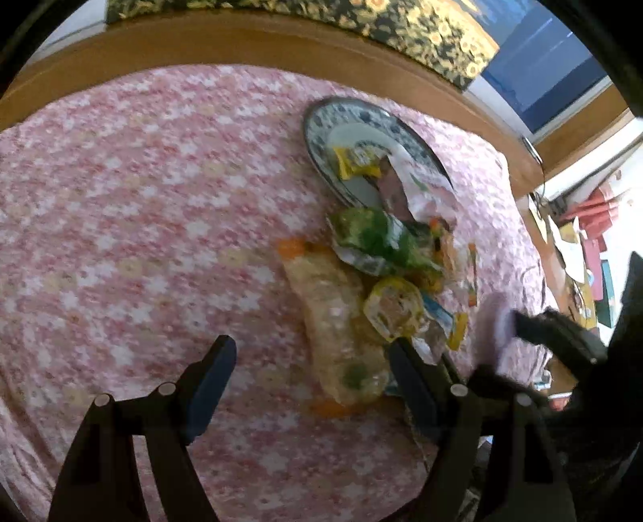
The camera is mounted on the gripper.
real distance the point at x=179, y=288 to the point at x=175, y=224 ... 40 mm
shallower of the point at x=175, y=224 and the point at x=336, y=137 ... The point at x=175, y=224
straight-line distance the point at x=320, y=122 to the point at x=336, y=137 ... 20 mm
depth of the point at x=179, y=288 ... 118 mm
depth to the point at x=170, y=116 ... 143 mm
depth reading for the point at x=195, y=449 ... 91 mm
